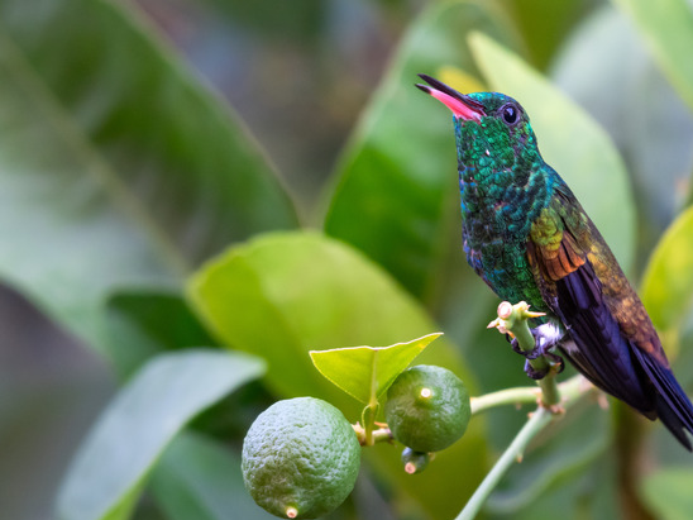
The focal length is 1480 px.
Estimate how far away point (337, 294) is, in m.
0.420
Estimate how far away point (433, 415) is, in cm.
28.2
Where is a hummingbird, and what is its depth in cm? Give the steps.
Location: (557, 260)
Edge pixels: (420, 74), (689, 449)
Size in pixels = sqrt((689 - 420)^2 + (449 - 74)^2) = 462 px
Real size: about 9.4 cm
Depth = focal length * real size / size in pixels = 1480 * 9.4 / 462 = 30.1 cm
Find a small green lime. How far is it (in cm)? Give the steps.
Location: (300, 458)
Edge pixels: (280, 516), (320, 400)
Size in pixels = sqrt((320 - 280)^2 + (516 - 400)^2) = 123 px
Real size: about 2.3 cm
Depth = focal length * real size / size in pixels = 1480 * 2.3 / 123 = 27.7 cm
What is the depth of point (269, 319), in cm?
43.2
